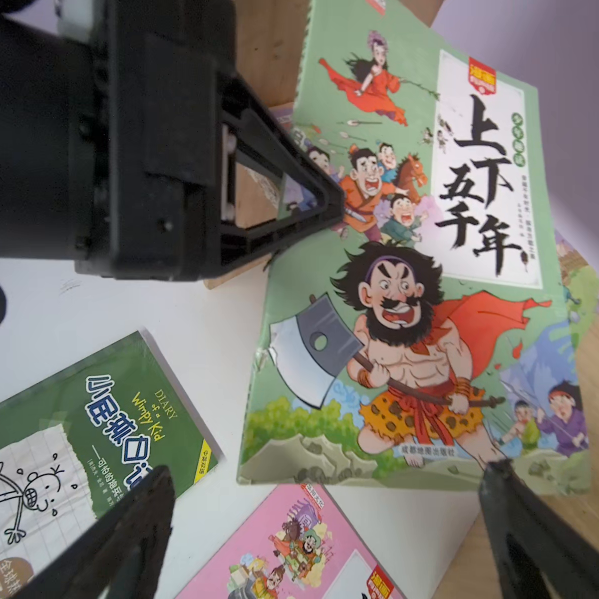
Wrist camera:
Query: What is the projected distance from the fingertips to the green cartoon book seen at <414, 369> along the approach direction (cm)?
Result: 6.9
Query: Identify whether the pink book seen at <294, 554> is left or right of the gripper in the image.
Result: left
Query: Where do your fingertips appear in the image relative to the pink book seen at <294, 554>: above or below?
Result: above
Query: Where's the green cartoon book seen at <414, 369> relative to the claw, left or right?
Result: right
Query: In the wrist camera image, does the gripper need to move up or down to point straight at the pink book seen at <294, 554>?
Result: down
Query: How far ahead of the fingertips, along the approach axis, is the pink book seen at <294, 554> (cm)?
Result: 10.8
